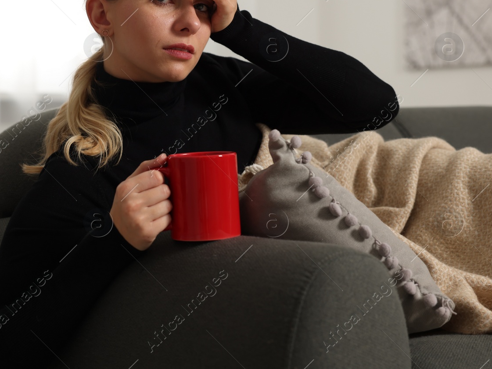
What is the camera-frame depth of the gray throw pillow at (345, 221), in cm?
76.8
